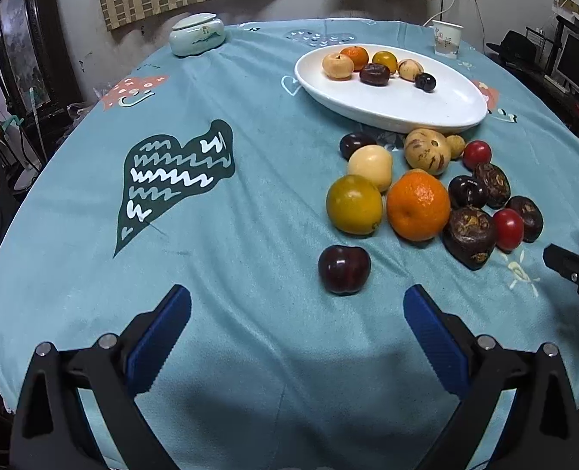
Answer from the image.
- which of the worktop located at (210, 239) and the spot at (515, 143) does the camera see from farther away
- The spot at (515, 143).
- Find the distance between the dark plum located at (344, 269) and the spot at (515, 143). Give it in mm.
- 296 mm.
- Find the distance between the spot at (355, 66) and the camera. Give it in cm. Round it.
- 31 cm.
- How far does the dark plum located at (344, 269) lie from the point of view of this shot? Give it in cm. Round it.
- 15 cm.
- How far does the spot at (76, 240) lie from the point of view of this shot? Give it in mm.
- 194 mm.
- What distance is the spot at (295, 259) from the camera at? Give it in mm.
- 173 mm.
